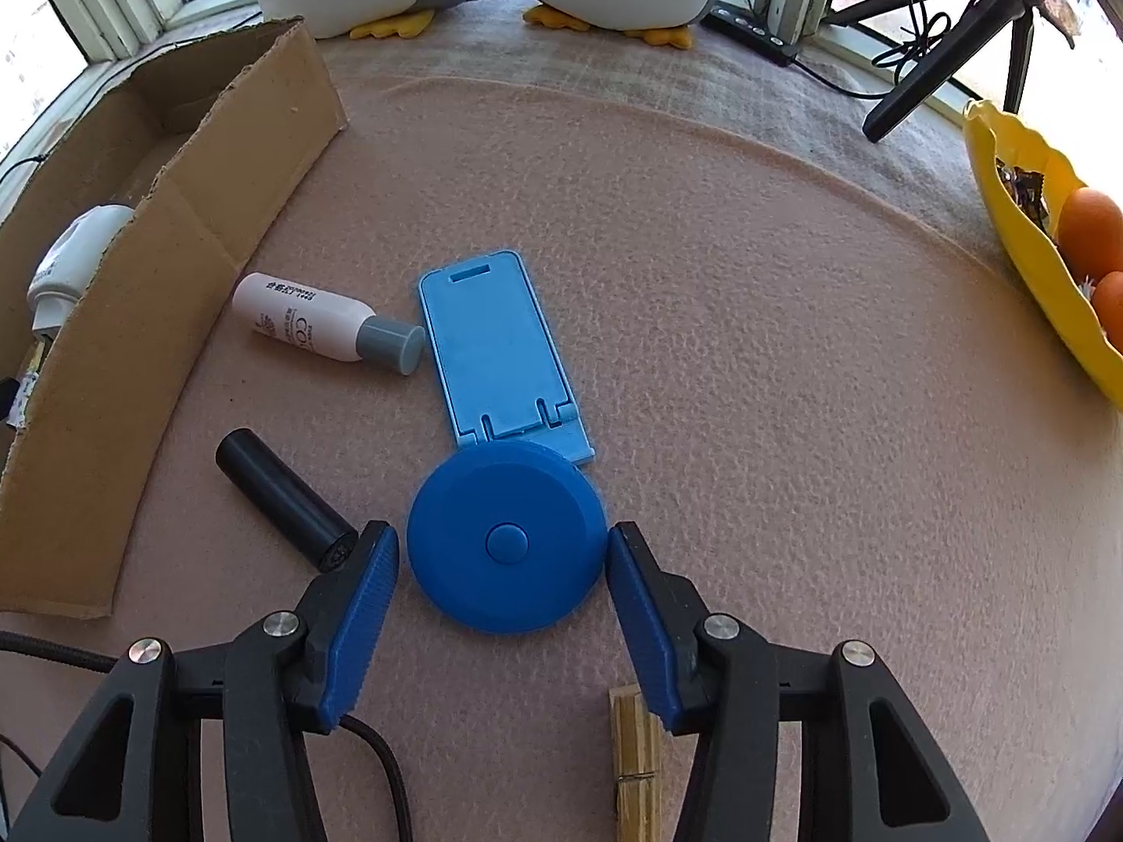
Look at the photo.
Q1. How wide do my fingers need to spread to hold the round blue disc at (504, 528)?
Options: 3.0 centimeters | 4.8 centimeters
A1. 4.8 centimeters

Q2. Which of the white tube at (317, 320) and the round blue disc at (504, 528) is the camera farther from?
Options: the white tube | the round blue disc
A2. the white tube

Q3. Camera-to-wooden clothespin range?
Options: 9.9 centimeters | 4.6 centimeters
A3. 9.9 centimeters

